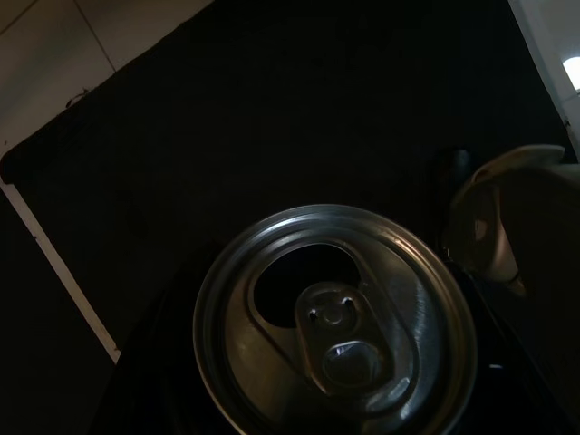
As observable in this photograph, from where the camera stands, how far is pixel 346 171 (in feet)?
1.88

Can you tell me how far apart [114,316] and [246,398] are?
2.525 feet

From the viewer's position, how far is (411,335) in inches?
2.63

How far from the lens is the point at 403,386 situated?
0.06m

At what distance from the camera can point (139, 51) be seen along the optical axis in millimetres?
599

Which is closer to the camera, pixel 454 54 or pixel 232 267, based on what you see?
pixel 232 267

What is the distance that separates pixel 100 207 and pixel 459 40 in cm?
66.4

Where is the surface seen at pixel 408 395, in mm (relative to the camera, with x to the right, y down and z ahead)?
(21, 31, 63)

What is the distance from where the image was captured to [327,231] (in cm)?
7.9

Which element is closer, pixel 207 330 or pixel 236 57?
pixel 207 330

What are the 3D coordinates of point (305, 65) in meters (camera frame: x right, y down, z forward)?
(0.024, -0.233, 0.553)

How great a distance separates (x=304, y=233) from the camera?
7.9 cm

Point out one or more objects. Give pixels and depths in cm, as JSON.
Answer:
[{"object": "opened silver drink can", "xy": [335, 318], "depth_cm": 6.7}, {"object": "black mat", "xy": [227, 119], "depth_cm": 59.2}]

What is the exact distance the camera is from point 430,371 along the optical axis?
0.06 m

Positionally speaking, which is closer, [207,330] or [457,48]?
[207,330]

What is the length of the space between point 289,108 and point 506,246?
1.337ft

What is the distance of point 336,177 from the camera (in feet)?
1.90

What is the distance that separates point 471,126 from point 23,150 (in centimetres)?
79.4
